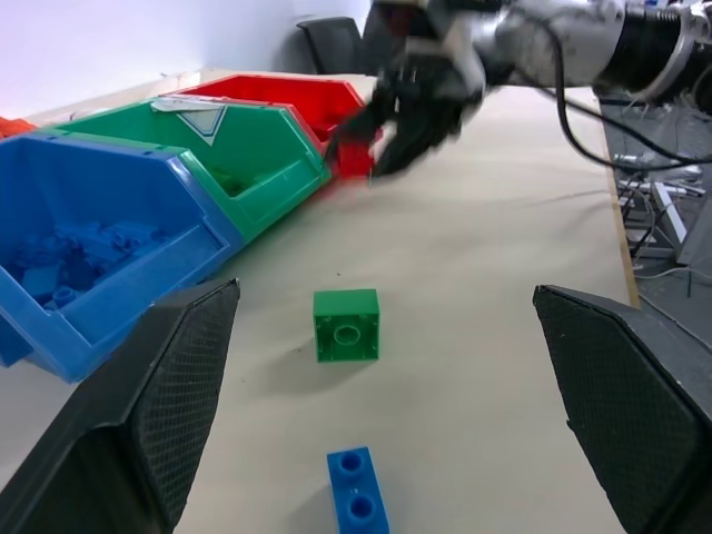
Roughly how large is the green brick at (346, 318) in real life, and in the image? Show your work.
Real size ≈ 3.7 cm
Edge pixels: (345, 290), (348, 361)
Size in pixels = √((348 − 345)² + (361 − 290)²) = 71 px
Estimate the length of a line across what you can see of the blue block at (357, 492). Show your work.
Real size ≈ 1.6 cm
Edge pixels: (334, 497), (379, 489)
Size in pixels = √((379 − 334)² + (497 − 489)²) = 46 px
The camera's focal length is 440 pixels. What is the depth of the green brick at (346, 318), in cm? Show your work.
Depth = focal length × real size ÷ size in pixels = 440 × 3.7 ÷ 71 = 22.9 cm
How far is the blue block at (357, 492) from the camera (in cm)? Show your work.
Depth = focal length × real size ÷ size in pixels = 440 × 1.6 ÷ 46 = 15.3 cm
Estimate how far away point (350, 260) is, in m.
0.301
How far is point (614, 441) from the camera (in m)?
0.071
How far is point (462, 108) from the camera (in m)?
0.285
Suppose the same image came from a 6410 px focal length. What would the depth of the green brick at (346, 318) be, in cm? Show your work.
Depth = focal length × real size ÷ size in pixels = 6410 × 3.7 ÷ 71 = 334.0 cm
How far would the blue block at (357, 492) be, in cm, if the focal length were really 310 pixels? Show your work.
Depth = focal length × real size ÷ size in pixels = 310 × 1.6 ÷ 46 = 10.8 cm
